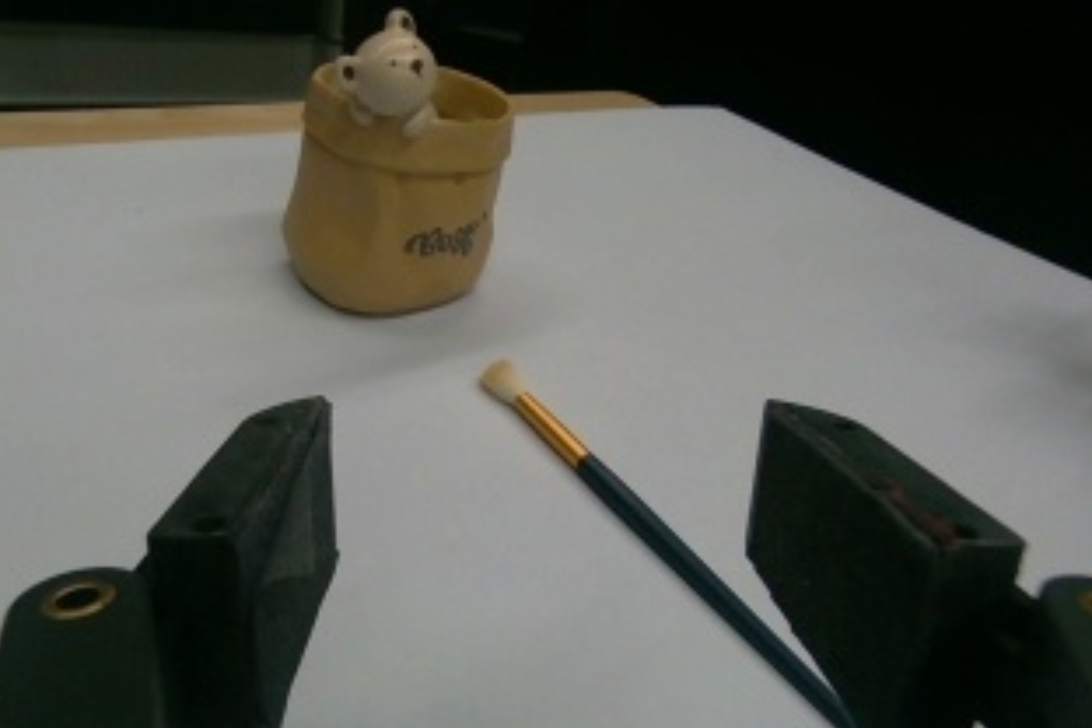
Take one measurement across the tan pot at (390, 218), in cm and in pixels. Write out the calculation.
Physical size ≈ 7.4 cm
Opposite edges: (299, 172), (492, 206)
Size in the image = sqrt((492 - 299)^2 + (206 - 172)^2) = 196 px
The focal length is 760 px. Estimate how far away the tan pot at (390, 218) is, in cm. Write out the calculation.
Distance from the camera = focal length * physical size / size in the image = 760 * 7.4 / 196 = 28.7 cm
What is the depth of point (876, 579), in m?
0.076
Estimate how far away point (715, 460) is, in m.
0.270
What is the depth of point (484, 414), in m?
0.264
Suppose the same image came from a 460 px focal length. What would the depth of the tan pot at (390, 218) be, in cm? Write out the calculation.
Distance from the camera = focal length * physical size / size in the image = 460 * 7.4 / 196 = 17.4 cm
